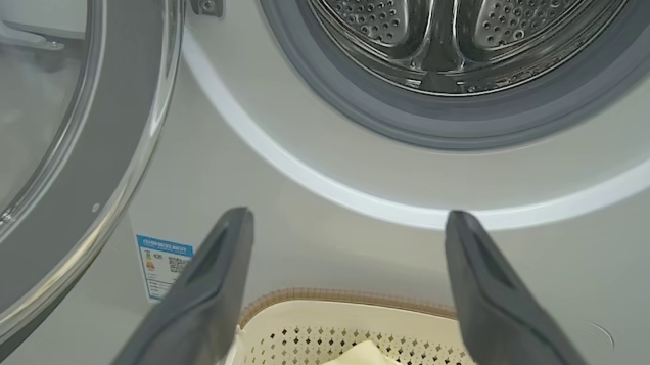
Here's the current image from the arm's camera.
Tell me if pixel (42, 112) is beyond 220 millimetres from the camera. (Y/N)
Y
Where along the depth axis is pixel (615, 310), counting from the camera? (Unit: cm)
About 47.5 centimetres.
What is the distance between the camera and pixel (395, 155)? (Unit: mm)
443 millimetres, roughly.
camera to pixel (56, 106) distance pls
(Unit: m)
I'd estimate 0.278 metres.
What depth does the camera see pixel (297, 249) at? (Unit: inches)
Somewhere near 19.9 inches.
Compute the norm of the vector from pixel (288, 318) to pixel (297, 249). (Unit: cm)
Around 6.6 centimetres.
